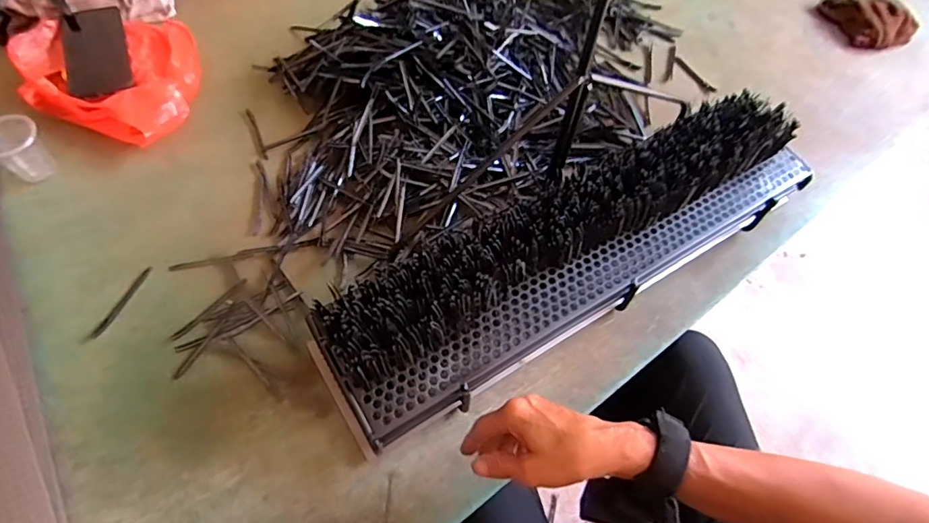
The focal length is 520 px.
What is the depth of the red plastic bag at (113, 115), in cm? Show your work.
Opposite edges: (12, 65), (202, 66)
Actual size ~ 26.5 cm
Size in the image = sqrt((202 - 12)**2 + (66 - 65)**2) = 190 px
Depth = focal length * actual size / size in the image = 520 * 26.5 / 190 = 72.5 cm
